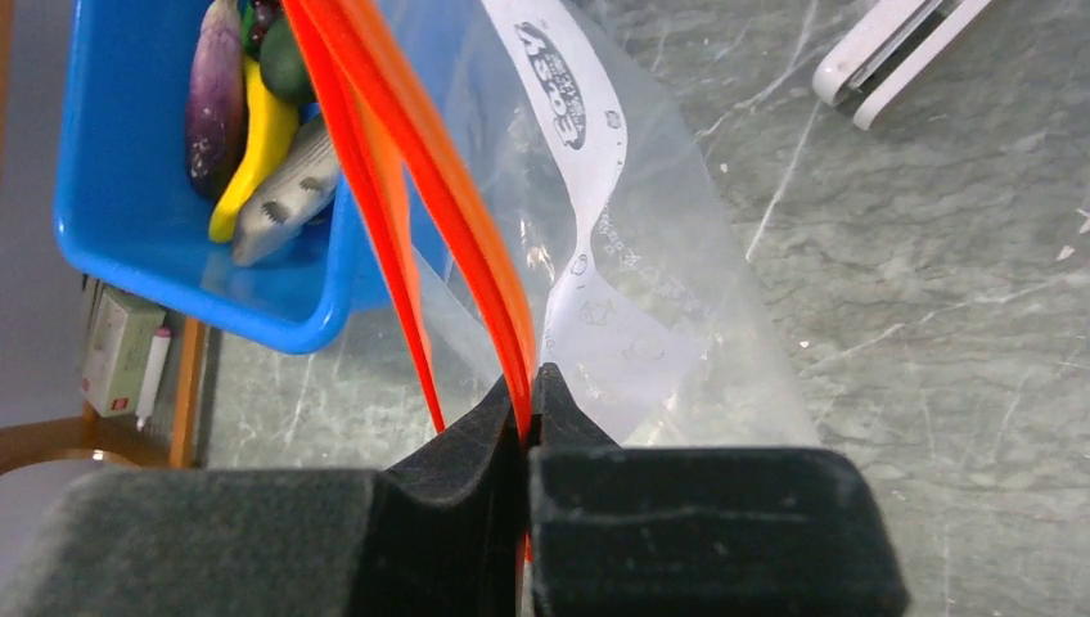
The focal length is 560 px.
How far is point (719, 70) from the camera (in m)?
0.321
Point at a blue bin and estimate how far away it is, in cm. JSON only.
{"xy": [130, 212], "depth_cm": 44.2}
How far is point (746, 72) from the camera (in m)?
0.314
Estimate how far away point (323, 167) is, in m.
0.418
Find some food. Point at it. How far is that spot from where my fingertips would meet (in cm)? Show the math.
Where the fingertips would meet: pixel (533, 376), depth: about 14.9 cm
Food: pixel (217, 97), depth: about 43.8 cm
Forward = object depth - fingertip depth = 43.8 - 14.9 = 28.9 cm
Right of the fingertips: about -26.1 cm
Down from the fingertips: about -18.4 cm
Total distance = sqrt(forward^2 + right^2 + down^2) = sqrt(28.9^2 + (-26.1)^2 + (-18.4)^2) = 43.1 cm
